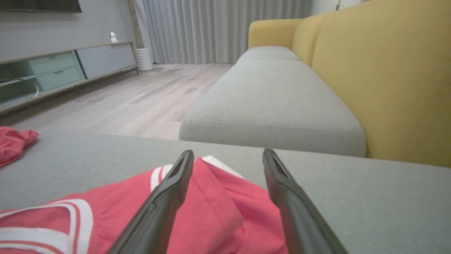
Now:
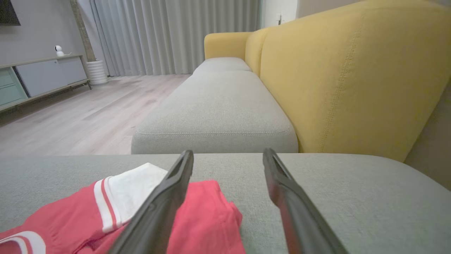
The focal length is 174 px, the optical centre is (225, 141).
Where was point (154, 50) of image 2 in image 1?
[198, 39]
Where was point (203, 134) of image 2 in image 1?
[256, 126]
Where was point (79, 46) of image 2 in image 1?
[130, 33]
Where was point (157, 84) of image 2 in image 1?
[198, 72]
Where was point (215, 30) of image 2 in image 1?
[261, 18]
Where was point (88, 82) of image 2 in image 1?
[136, 67]
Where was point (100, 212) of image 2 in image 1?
hidden
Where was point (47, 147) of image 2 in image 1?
[100, 126]
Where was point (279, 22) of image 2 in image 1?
[338, 7]
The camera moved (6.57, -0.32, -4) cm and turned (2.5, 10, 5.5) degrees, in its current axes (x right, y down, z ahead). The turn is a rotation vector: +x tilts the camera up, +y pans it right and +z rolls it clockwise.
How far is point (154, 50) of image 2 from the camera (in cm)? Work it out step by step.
Match in image 1: (198, 39)
Lens distortion: small
With the camera's turn undone = (198, 39) rotated by (-2.5, -10, -5.5) degrees = (157, 49)
Disparity in x = 157 - 154 = 3 px, too small to triangulate
Depth by eye ~ 333.8 cm
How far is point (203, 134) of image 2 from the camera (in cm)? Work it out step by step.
Match in image 1: (256, 126)
Lens distortion: small
With the camera's turn undone = (256, 126) rotated by (-2.5, -10, -5.5) degrees = (224, 132)
Disparity in x = 224 - 203 = 21 px
Pixels from centre = 224 - 225 = -1 px
Depth = (focal length * move right - pixels from centre * move ahead) / disparity = (174 * 6.57 - (-1) * (-4)) / 21 = (1143.18 - 4) / 21 = 1139.18 / 21 = 54.2 cm
